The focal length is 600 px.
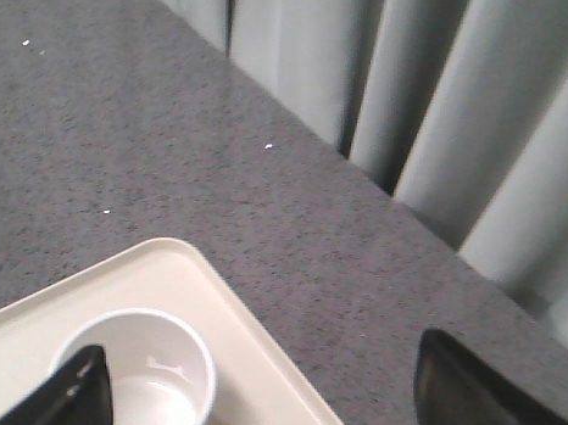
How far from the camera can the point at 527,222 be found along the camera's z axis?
0.499m

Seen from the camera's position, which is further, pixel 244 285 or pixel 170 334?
pixel 244 285

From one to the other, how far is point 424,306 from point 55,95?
16.86 inches

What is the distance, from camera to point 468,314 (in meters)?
0.517

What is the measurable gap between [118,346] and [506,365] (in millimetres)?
303

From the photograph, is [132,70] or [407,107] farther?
[132,70]

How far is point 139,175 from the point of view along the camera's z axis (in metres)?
0.568

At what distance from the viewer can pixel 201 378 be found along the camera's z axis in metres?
0.380

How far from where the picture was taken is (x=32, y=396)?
0.092 meters

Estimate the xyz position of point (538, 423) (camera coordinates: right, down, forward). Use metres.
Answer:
(0.034, 0.028, 0.082)

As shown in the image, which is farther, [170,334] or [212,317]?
[212,317]

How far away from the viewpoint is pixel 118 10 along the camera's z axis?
74.9 cm

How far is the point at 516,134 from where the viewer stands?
0.504m

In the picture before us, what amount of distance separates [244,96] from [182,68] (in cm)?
8.3

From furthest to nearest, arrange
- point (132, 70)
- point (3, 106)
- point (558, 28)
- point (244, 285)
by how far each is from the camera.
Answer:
point (132, 70) → point (3, 106) → point (244, 285) → point (558, 28)

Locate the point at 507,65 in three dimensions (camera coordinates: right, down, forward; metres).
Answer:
(0.172, -0.114, 0.476)

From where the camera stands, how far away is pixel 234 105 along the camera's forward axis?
2.163 ft

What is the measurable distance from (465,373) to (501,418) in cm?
1.3

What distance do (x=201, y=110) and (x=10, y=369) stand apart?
332mm

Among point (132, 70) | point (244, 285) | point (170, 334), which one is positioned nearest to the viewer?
point (170, 334)

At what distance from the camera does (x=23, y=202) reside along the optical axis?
1.727 ft

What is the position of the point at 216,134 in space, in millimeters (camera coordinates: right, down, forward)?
(-71, -81, 623)

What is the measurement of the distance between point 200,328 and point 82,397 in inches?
14.85
